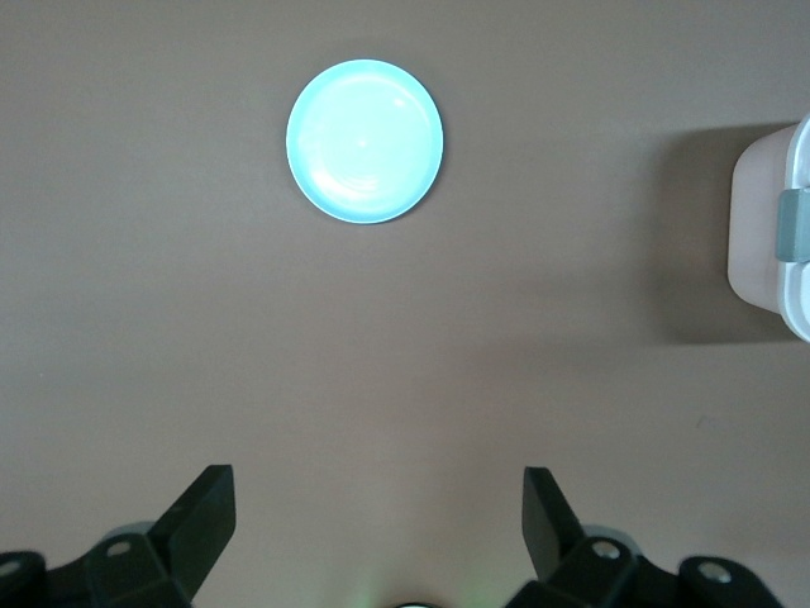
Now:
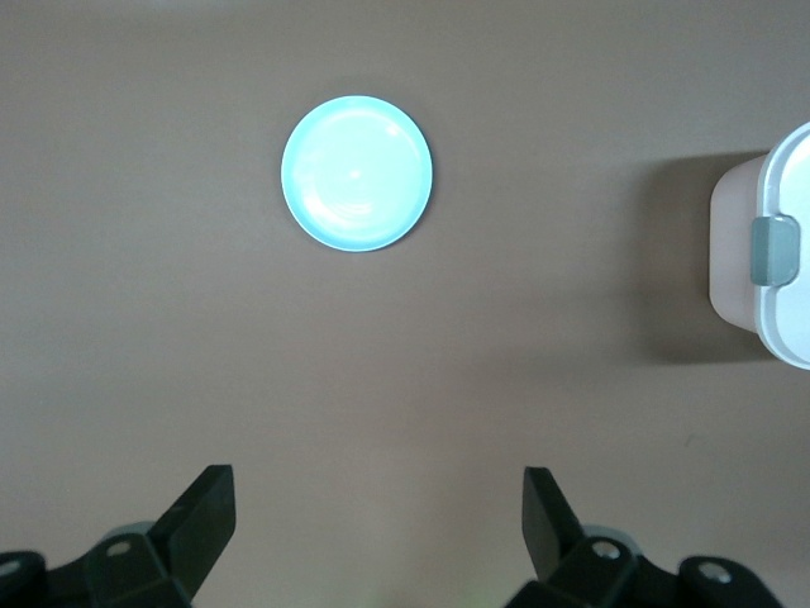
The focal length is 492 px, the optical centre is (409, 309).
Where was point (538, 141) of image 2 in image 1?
[554, 109]
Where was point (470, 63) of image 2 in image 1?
[484, 26]
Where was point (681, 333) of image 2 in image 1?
[697, 313]
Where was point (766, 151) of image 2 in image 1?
[795, 121]
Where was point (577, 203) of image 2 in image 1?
[593, 175]
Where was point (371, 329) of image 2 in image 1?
[377, 304]
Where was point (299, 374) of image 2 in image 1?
[303, 349]
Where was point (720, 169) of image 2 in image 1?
[745, 140]
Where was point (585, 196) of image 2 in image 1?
[601, 169]
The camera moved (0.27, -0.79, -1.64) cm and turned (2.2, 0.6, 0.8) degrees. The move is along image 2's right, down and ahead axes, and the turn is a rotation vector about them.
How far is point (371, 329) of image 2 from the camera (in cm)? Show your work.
Match in image 1: (377, 304)
Lens distortion: small
Without the rotation = (377, 304) rotated by (-2.2, -0.6, -0.8) degrees = (372, 323)
Shift in y = 323 − 329 = -6 px, too small to triangulate
Depth ≈ 63.9 cm
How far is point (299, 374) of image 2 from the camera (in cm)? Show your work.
Match in image 1: (303, 349)
Lens distortion: small
Without the rotation = (303, 349) rotated by (-2.2, -0.6, -0.8) degrees = (298, 370)
Shift in y = 370 − 374 = -4 px, too small to triangulate
Depth ≈ 65.1 cm
